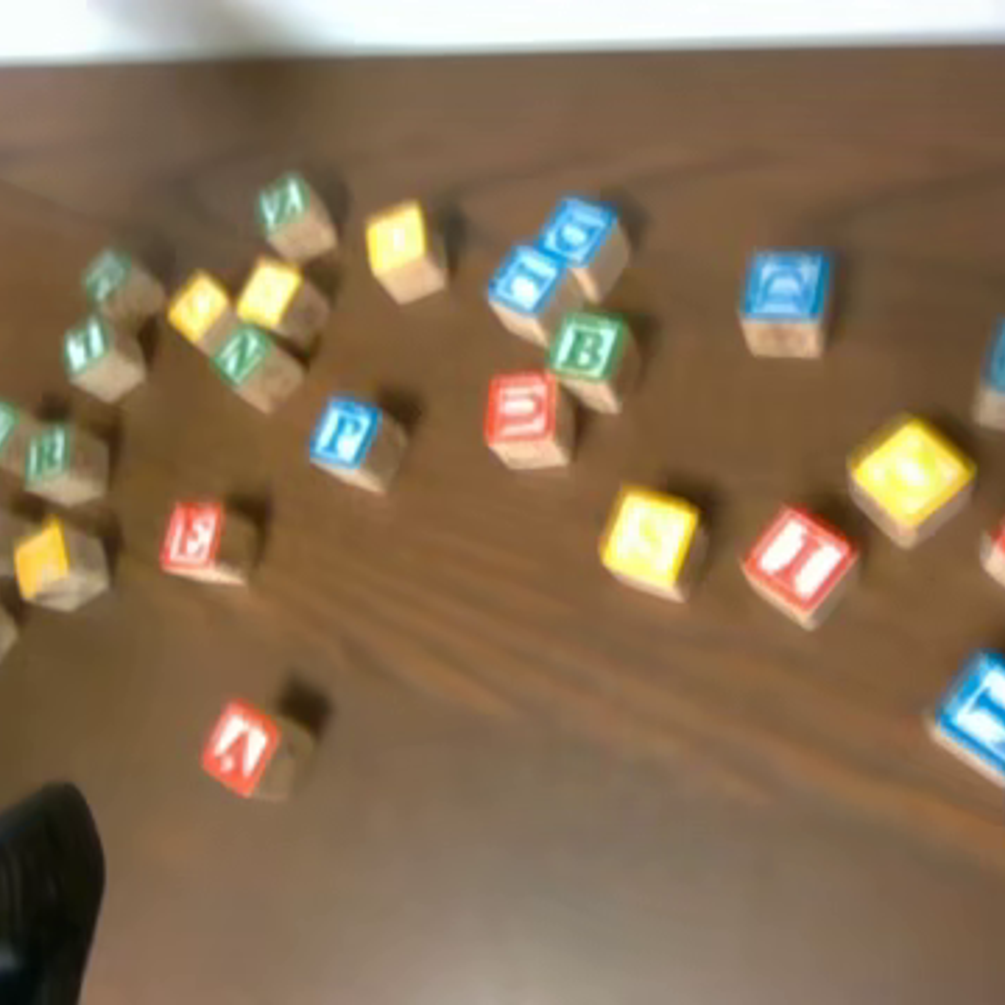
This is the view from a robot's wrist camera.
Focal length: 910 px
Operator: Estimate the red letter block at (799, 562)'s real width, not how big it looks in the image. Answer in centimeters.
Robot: 3.2 cm
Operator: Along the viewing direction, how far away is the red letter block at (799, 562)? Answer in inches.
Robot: 13.0 in
